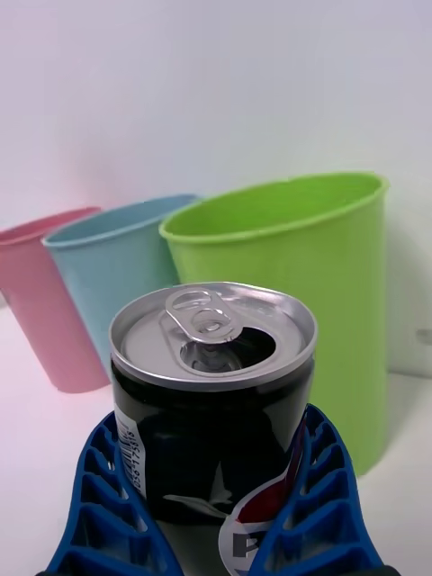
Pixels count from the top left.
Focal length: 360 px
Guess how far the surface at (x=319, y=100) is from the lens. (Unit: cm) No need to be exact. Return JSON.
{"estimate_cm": 30}

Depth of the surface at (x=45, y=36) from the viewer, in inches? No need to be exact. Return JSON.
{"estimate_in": 17}

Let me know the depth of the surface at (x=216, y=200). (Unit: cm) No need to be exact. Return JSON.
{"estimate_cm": 34}

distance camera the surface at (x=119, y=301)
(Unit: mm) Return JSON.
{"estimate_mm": 321}

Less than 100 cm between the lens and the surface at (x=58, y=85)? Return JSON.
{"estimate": true}

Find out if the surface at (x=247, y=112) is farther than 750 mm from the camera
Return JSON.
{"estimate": false}

